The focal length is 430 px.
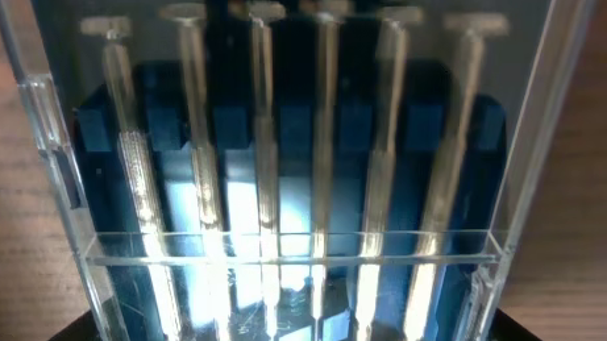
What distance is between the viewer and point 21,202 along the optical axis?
0.083 meters

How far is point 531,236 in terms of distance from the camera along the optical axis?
0.287ft

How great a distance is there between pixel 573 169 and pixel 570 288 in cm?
3.1

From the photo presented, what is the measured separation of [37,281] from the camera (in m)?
0.094

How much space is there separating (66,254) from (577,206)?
105 millimetres

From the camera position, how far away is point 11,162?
0.079 meters

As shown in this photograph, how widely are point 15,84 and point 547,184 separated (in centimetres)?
9.8

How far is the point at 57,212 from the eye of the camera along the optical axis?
8.5cm

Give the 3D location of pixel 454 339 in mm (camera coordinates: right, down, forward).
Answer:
(27, 30, 77)

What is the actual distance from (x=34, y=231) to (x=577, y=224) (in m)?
0.111

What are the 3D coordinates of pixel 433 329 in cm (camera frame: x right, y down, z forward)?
(2.3, 2.8, 7.7)

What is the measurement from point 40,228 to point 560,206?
0.344 feet

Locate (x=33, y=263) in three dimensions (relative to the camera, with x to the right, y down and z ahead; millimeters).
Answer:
(-60, 21, 91)

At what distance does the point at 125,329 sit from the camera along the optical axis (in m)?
0.075

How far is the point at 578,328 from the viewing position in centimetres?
10.1

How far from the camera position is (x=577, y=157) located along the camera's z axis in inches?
3.11

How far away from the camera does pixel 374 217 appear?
0.069 meters
